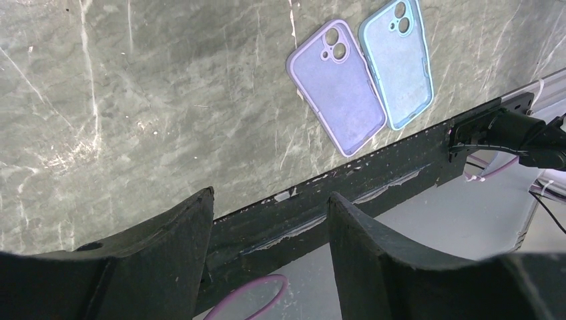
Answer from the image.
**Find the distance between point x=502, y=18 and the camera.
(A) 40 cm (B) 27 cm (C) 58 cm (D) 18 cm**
A

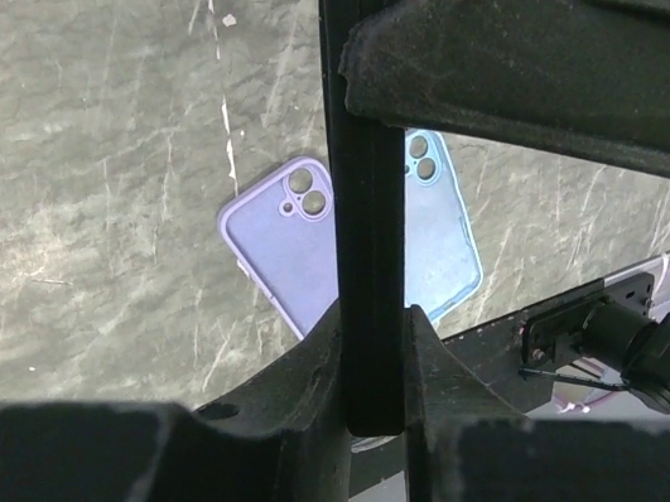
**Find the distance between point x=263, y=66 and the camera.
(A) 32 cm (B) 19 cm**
A

